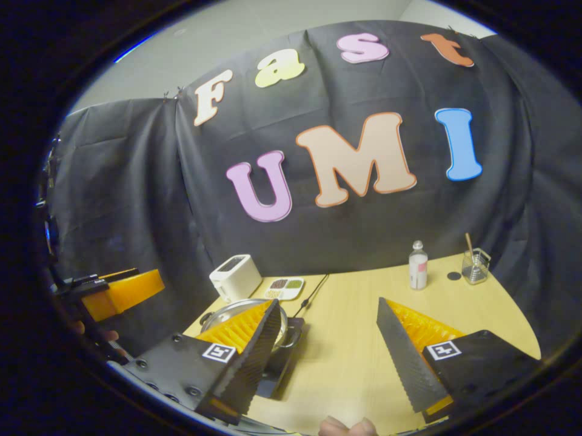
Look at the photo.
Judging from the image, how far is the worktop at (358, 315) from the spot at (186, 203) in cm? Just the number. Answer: 97.4
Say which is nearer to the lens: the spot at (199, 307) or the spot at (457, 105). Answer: spot at (457, 105)
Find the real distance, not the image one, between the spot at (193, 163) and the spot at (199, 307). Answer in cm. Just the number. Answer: 81.7
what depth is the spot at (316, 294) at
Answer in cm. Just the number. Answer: 68.0
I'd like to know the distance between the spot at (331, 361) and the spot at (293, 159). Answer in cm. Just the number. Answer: 73.6
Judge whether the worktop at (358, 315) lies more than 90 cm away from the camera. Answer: Nope.
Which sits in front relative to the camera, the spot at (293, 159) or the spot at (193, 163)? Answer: spot at (293, 159)
